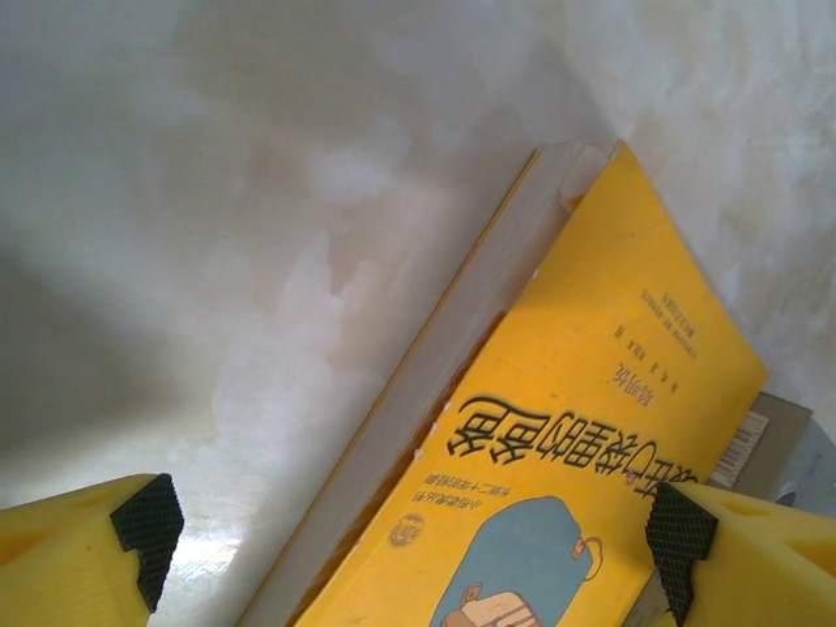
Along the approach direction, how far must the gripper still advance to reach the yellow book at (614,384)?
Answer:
55 millimeters
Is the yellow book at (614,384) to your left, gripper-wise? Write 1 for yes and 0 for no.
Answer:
0
